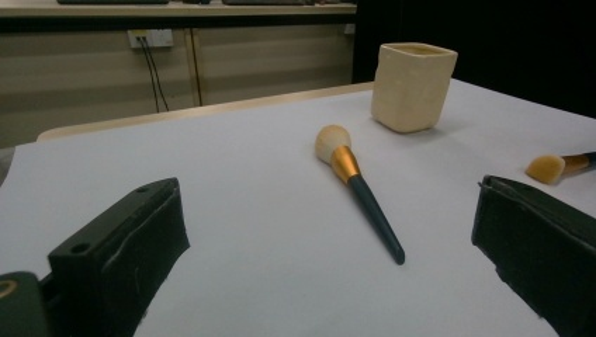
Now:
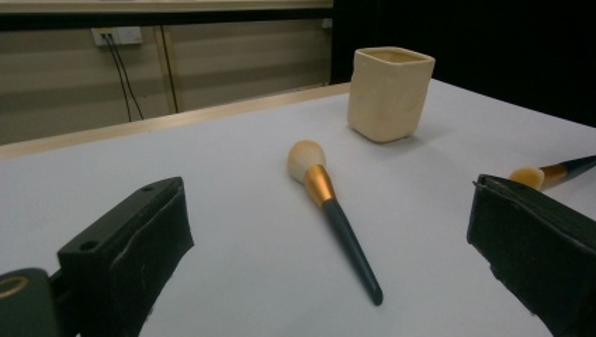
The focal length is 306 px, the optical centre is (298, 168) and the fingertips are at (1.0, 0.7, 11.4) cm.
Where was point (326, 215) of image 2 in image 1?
[352, 190]
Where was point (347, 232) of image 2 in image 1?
[372, 203]
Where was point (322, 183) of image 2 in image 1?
[348, 161]
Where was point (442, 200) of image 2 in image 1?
[462, 183]
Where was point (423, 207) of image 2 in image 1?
[444, 188]
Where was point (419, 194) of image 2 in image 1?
[440, 178]
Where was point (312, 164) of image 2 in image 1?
[339, 146]
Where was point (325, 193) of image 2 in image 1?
[351, 170]
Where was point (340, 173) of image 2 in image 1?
[364, 157]
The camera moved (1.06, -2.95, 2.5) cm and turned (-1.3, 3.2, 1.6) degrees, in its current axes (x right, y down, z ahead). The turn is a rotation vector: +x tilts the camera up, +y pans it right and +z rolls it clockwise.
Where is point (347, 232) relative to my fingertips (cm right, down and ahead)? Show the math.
Same point in image 1: (372, 203)
Lens distortion: small
Corrected for the turn = (372, 203) rotated by (1.3, -3.2, -1.6) degrees = (355, 194)
Parallax in y = 194 - 232 = -38 px
Pixels from centre = 194 - 168 = 26 px
Depth = (focal length * move down - pixels from centre * move ahead) / parallax = (306 * (-2.95) - 26 * 2.5) / (-38) = (-902.7 - 65) / (-38) = -967.7 / (-38) = 25.5 cm
Right of the camera = (x - centre x) * depth / focal length = (347 - 298) * 25.5 / 306 = 4.1 cm
Down from the camera = (y - centre y) * depth / focal length = (232 - 168) * 25.5 / 306 = 5.3 cm
From the fingertips = (right, down, depth) - fingertips = (4.1, 5.3, 25.5) - (1.0, 0.7, 11.4) = (3.1, 4.6, 14.1) cm
Would closing now pinch that exact spot? no
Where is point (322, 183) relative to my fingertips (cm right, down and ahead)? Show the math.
Same point in image 1: (348, 161)
Lens distortion: small
Corrected for the turn = (348, 161) rotated by (1.3, -3.2, -1.6) degrees = (330, 153)
Parallax in y = 153 - 183 = -30 px
Pixels from centre = 153 - 168 = -15 px
Depth = (focal length * move down - pixels from centre * move ahead) / parallax = (306 * (-2.95) - (-15) * 2.5) / (-30) = (-902.7 - (-37.5)) / (-30) = -865.2 / (-30) = 28.8 cm
Right of the camera = (x - centre x) * depth / focal length = (322 - 298) * 28.8 / 306 = 2.3 cm
Down from the camera = (y - centre y) * depth / focal length = (183 - 168) * 28.8 / 306 = 1.4 cm
From the fingertips = (right, down, depth) - fingertips = (2.3, 1.4, 28.8) - (1.0, 0.7, 11.4) = (1.3, 0.7, 17.4) cm
Would closing now pinch that exact spot? no
